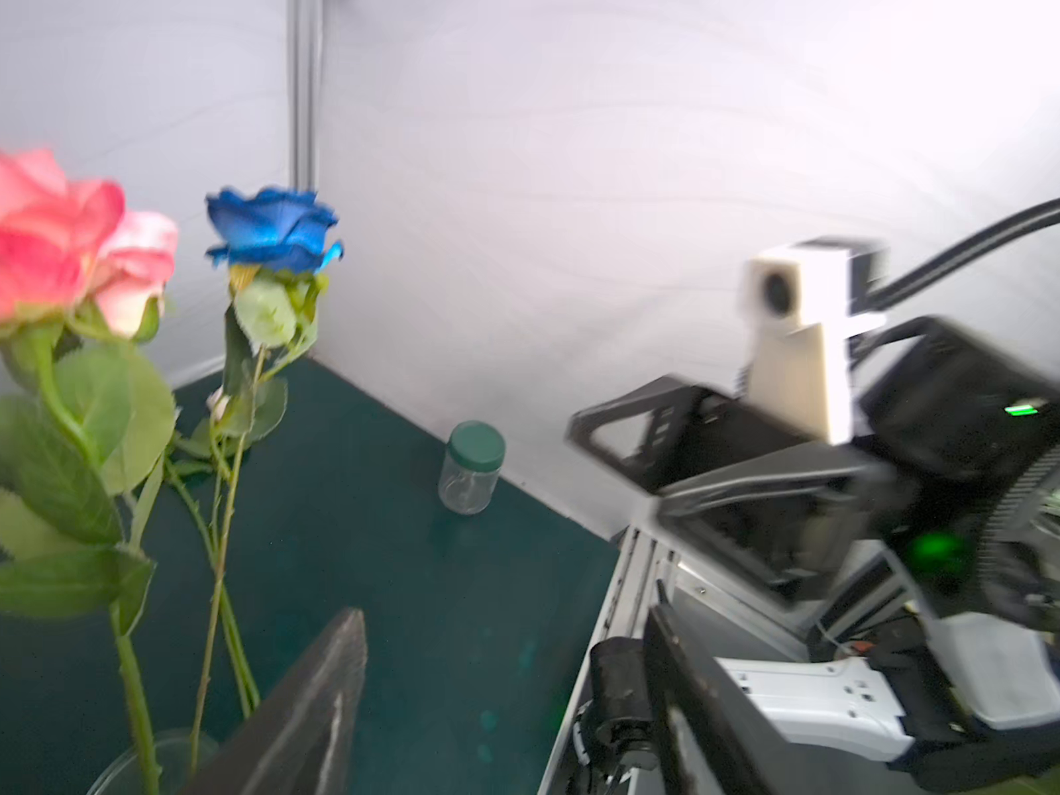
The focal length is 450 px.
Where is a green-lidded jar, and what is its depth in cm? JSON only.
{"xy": [476, 442], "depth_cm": 64.9}
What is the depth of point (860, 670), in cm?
41.1
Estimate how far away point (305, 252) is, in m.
0.24
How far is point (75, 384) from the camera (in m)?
0.18
